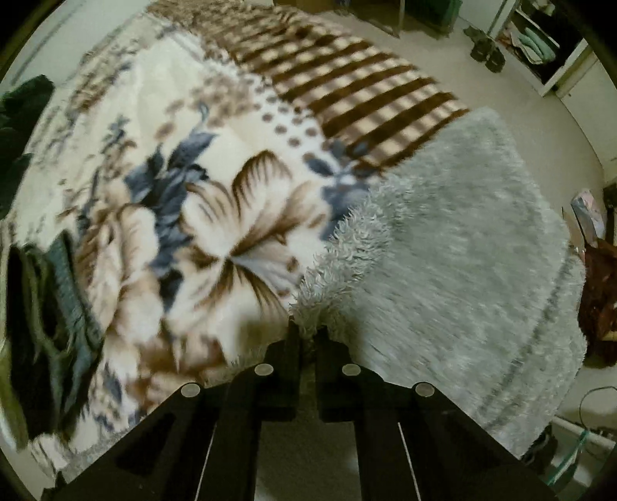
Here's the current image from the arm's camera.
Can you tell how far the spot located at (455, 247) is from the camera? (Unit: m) ~0.138 metres
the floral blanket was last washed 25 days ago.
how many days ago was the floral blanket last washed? it was last washed 25 days ago.
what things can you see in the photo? blankets, dark gripper, clothes, shoes, open cabinet, cable
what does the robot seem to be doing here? it seems to be handling or straightening a fluffy blanket on a bed.
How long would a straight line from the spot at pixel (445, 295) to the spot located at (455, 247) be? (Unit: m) ~0.034 metres
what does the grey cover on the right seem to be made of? it looks like a soft, fluffy fabric.
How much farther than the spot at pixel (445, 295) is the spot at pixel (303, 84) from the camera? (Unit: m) ~0.021 metres
